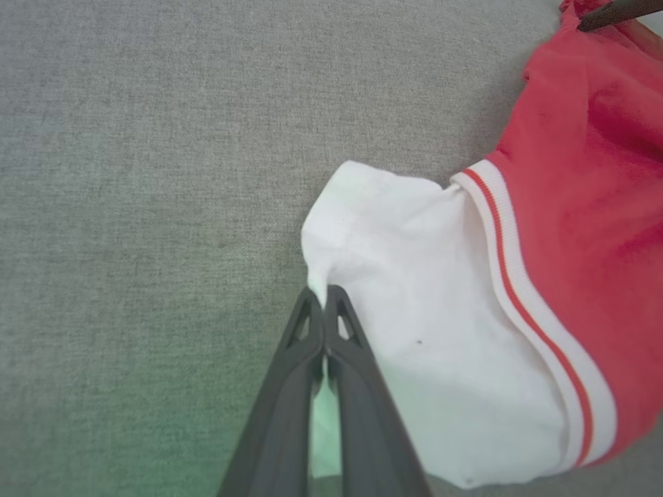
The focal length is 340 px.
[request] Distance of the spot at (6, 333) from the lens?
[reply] 4.0 inches
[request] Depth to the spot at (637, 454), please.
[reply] 5.3 inches
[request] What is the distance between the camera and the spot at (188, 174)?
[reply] 5.0 inches
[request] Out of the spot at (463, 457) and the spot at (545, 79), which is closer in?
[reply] The spot at (463, 457)
